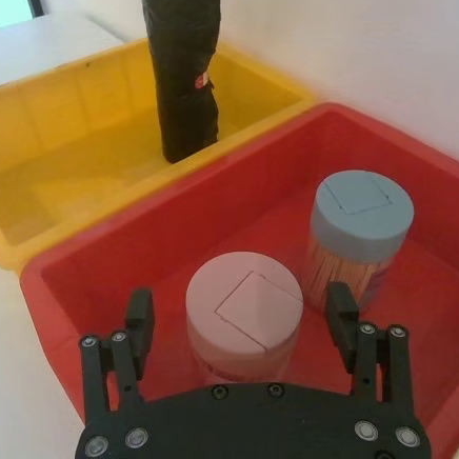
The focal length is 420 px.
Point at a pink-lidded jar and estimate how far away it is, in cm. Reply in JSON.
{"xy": [243, 313], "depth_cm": 16.9}
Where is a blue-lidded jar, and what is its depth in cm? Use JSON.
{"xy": [362, 222], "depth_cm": 20.4}
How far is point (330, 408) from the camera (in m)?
0.105
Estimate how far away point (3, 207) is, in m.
0.326
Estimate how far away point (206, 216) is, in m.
0.267
